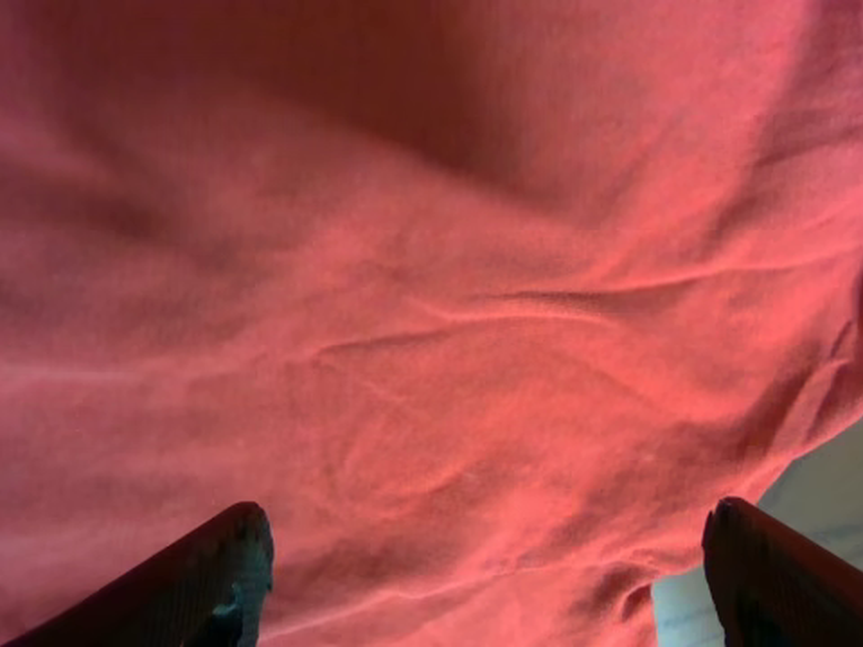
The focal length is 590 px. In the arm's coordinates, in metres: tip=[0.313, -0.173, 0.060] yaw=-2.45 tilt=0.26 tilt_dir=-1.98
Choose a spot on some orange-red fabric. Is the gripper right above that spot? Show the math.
Orange-red fabric: pixel (446, 275)
Spot straight below the gripper: (425, 362)
Gap right in the image ~ 0.006 m
Gap up in the image ~ 0.025 m
Image right, in the arm's axes = (cos(yaw), sin(yaw)) = (cos(-2.45), sin(-2.45)) = (-0.770, -0.638)
Image up, in the arm's axes = (-sin(yaw), cos(yaw)) = (0.638, -0.770)
Move = gap right * image right + gap up * image up = 0.006 * (-0.770, -0.638) + 0.025 * (0.638, -0.770) = (0.011, -0.023) m
Target = tip + move = (0.313, -0.173) + (0.011, -0.023) = (0.324, -0.196) m
Length of the move = sqrt(0.011**2 + (-0.023)**2) = 0.025 m
Lined up (within 0.02 m)? 0.025 >= 0.02, so no
